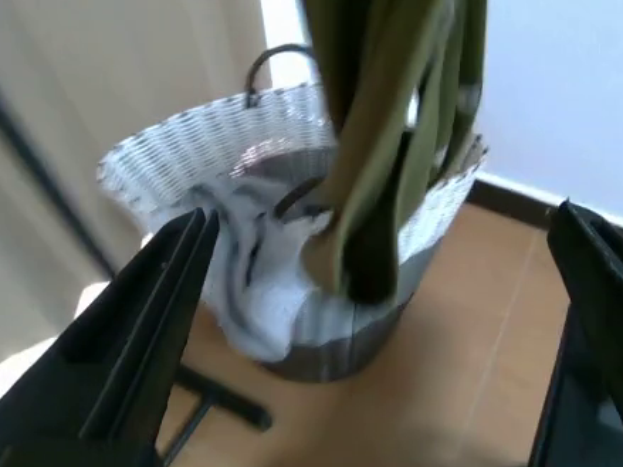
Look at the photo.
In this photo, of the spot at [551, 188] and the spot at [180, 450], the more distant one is the spot at [551, 188].
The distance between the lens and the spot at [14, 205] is 79.9 centimetres.
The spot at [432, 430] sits 78.7 centimetres from the camera.
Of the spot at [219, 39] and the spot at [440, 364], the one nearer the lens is the spot at [440, 364].
